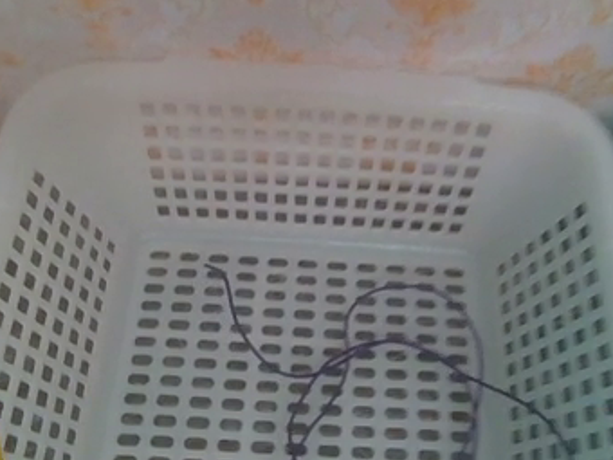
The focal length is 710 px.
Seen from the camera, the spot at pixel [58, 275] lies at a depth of 31.9 centimetres.
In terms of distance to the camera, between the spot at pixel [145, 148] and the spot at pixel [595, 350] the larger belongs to the spot at pixel [145, 148].
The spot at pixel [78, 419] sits 33.4 centimetres from the camera.
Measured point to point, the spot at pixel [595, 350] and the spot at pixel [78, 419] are 22.9 centimetres apart.
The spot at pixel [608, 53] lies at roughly 30.4 centimetres from the camera.
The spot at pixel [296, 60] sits 31.7 centimetres from the camera.
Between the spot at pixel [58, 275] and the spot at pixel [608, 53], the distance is 26.3 centimetres.
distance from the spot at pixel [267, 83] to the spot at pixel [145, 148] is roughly 7.2 centimetres
